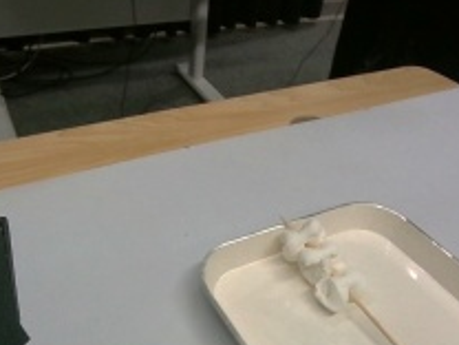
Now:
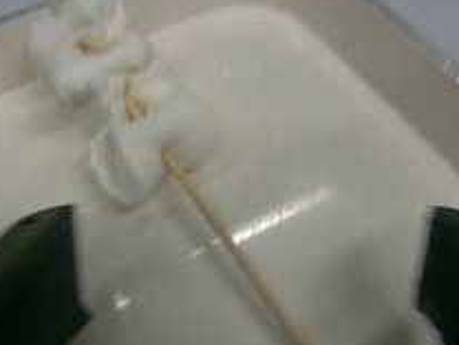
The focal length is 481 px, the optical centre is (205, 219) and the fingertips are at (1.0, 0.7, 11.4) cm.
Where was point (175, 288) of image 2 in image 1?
out of view
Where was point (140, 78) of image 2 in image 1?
[334, 260]
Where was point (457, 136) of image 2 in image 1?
out of view
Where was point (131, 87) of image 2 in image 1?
[331, 263]
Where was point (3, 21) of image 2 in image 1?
[264, 229]
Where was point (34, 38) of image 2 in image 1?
[290, 239]
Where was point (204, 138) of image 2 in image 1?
[364, 287]
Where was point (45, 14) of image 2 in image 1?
[284, 228]
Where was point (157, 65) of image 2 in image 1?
[339, 255]
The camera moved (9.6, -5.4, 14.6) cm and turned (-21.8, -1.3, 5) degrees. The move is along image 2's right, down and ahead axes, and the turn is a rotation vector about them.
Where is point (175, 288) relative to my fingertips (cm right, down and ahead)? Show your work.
Same point in image 1: out of view, so can't triangulate
Depth ≈ 11.2 cm
Right of the camera = (x - centre x) × depth / focal length = (175 - 205) × 11.2 / 481 = -0.7 cm
Down from the camera = (y - centre y) × depth / focal length = (288 - 219) × 11.2 / 481 = 1.6 cm
From the fingertips = (right, down, depth) - fingertips = (-0.7, 1.6, 11.2) - (1.0, 0.7, 11.4) = (-1.7, 0.9, -0.2) cm
Between the fingers? yes
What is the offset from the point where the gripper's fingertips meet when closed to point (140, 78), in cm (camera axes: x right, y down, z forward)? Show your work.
Same point in image 1: (334, 260)
Lens distortion: small
With the camera's turn undone = (334, 260) rotated by (21.8, 1.3, -5) degrees = (347, 60)
Disparity in x = 347 - 140 = 207 px
Pixels from centre = 347 - 205 = 142 px
Depth = (focal length × move right - pixels from centre × move ahead) / disparity = (481 × 9.6 - 142 × 14.6) / 207 = (4617.6 - 2073.2) / 207 = 2544.4 / 207 = 12.3 cm
Right of the camera = (x - centre x) × depth / focal length = (140 - 205) × 12.3 / 481 = -1.7 cm
Down from the camera = (y - centre y) × depth / focal length = (78 - 219) × 12.3 / 481 = -3.6 cm
From the fingertips = (right, down, depth) - fingertips = (-1.7, -3.6, 12.3) - (1.0, 0.7, 11.4) = (-2.7, -4.3, 0.9) cm
Between the fingers? no
